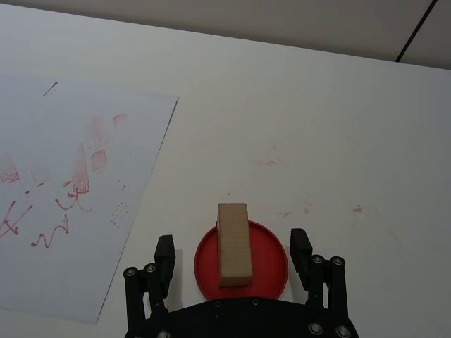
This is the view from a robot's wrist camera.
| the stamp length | 6cm |
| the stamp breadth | 2cm |
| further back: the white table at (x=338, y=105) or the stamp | The white table |
